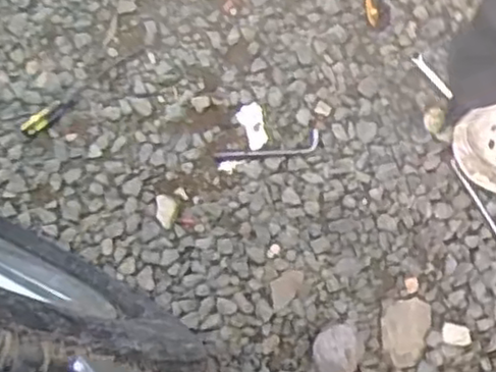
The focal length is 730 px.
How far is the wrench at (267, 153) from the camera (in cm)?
99.0
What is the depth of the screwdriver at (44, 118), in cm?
96.8
